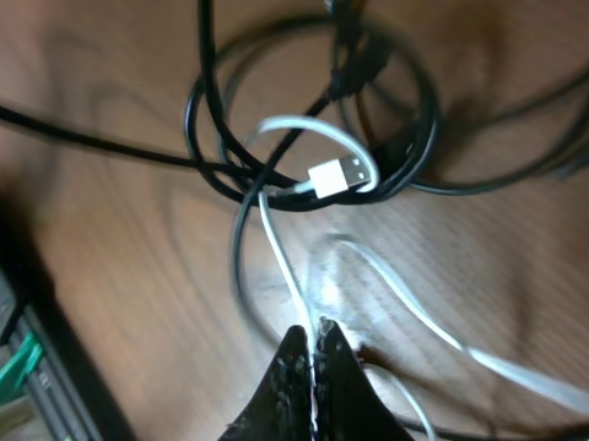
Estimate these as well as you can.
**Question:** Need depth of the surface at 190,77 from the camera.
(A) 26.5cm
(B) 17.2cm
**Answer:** (A) 26.5cm

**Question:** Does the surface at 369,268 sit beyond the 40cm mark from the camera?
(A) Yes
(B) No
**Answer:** (B) No

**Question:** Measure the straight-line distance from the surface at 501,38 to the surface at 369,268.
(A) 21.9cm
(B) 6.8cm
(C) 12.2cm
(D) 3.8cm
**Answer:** (C) 12.2cm

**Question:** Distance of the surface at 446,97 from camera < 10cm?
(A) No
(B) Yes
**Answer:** (A) No

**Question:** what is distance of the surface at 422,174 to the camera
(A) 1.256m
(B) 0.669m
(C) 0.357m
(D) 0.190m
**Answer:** (D) 0.190m

